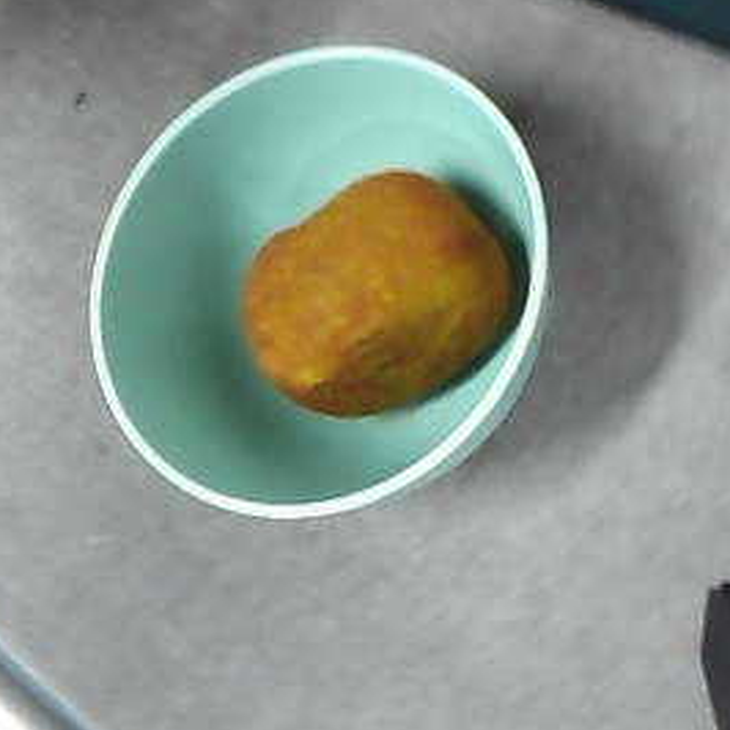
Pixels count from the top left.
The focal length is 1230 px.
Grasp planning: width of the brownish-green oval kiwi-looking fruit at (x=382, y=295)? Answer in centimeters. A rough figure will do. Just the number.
7

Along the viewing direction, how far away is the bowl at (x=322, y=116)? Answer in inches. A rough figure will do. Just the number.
13

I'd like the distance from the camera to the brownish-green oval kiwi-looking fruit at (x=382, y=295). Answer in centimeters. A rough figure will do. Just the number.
30

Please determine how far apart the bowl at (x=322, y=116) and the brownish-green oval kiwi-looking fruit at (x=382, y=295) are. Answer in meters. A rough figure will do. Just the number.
0.06

